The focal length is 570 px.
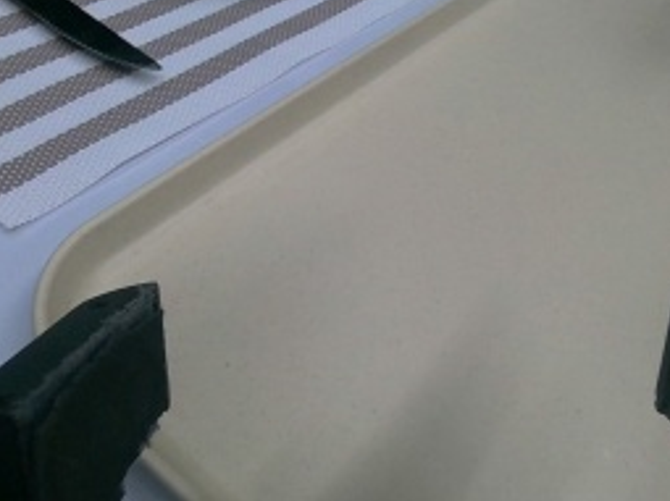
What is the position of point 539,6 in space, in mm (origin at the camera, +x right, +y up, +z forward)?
(106, 126, 293)

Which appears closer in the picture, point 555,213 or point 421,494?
point 421,494

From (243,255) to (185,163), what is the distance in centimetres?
3.3

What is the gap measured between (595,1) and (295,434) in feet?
0.947

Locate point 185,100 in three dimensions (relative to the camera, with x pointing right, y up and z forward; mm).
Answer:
(-55, 55, 214)

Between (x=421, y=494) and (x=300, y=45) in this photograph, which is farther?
(x=300, y=45)

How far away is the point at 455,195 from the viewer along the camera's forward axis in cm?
20.1

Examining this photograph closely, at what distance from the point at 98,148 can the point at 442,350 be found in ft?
0.425

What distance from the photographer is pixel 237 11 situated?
25.4 cm

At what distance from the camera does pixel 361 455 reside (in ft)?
0.464

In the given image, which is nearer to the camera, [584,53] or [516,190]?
[516,190]

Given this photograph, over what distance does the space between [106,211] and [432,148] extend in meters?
0.116

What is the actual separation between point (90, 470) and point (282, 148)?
148 mm

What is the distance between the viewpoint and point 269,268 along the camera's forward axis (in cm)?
17.2

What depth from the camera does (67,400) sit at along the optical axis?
64 millimetres

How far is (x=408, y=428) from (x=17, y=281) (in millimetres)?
114

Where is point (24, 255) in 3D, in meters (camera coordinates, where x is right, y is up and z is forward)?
(-0.088, -0.002, 0.166)

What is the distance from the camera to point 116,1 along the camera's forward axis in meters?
0.246

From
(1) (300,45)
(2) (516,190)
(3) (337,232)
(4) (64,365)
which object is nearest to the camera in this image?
(4) (64,365)

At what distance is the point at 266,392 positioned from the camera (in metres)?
0.149

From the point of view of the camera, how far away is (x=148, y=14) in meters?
0.243

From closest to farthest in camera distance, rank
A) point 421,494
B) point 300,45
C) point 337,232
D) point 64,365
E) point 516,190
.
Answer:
1. point 64,365
2. point 421,494
3. point 337,232
4. point 516,190
5. point 300,45

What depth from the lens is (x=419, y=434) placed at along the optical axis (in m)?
0.147
